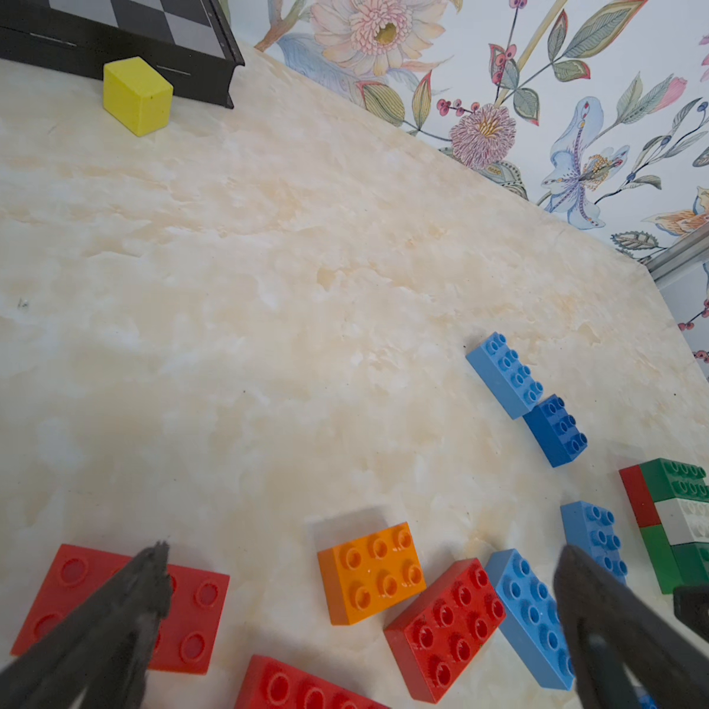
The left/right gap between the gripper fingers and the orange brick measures 0.2 inches to the right.
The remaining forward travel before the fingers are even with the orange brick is 2.5 inches.
